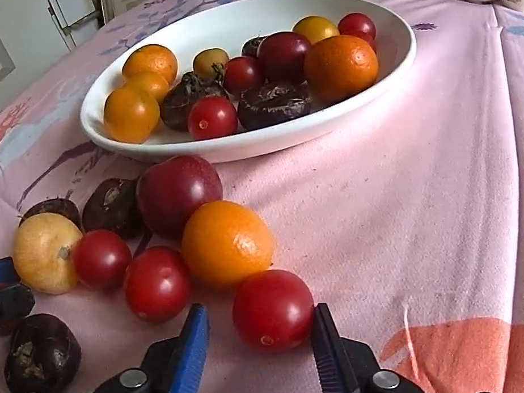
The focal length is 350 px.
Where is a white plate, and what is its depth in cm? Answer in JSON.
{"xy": [225, 26], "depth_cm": 31.5}
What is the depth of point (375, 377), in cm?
7.6
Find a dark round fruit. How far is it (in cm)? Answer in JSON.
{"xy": [46, 354], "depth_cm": 12.1}
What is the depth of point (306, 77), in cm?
19.4
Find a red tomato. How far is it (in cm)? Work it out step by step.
Location: (273, 305)
Opposite edges: (232, 309), (313, 309)
Span in pixels = 313 - 232 = 81 px
Physical span ≈ 2.7 cm
Depth = focal length × physical span / span in pixels = 350 × 2.7 / 81 = 11.7 cm
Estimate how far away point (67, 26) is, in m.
1.189
